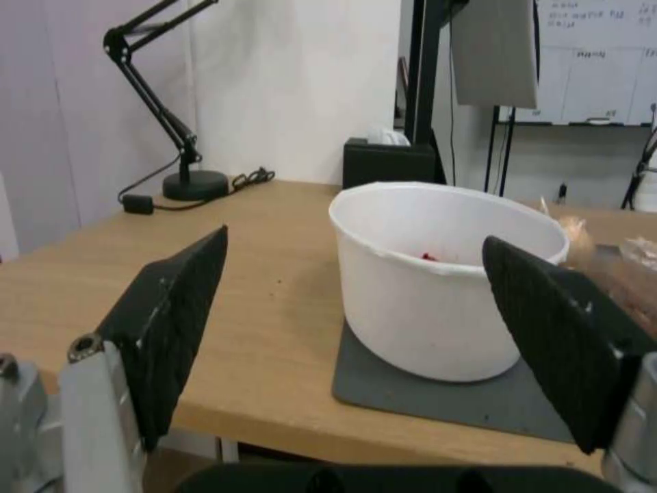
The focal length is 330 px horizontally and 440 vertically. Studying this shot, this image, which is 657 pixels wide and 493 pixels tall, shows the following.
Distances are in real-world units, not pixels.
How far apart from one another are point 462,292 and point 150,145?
924 millimetres

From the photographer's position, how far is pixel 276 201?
0.734 meters

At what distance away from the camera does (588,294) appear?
8.6cm

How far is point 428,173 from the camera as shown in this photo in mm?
720

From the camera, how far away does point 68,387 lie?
64 mm

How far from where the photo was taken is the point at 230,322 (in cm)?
35.8

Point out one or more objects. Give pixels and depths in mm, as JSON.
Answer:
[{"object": "bowl", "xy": [439, 273], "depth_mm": 241}]

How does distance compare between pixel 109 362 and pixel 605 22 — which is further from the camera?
pixel 605 22

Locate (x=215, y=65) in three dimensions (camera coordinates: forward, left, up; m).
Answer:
(0.870, 0.296, 0.356)

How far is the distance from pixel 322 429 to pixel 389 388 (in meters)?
0.065

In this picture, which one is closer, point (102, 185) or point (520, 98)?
point (102, 185)

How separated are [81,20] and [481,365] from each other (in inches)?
43.33

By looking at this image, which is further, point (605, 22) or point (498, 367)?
point (605, 22)

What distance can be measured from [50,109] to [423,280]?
110.8 cm

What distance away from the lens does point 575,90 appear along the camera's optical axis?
8.365 feet

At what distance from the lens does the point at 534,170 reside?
2898 millimetres

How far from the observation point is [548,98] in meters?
2.585

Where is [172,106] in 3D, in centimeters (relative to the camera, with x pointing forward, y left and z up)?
(86.7, 40.6, 27.5)
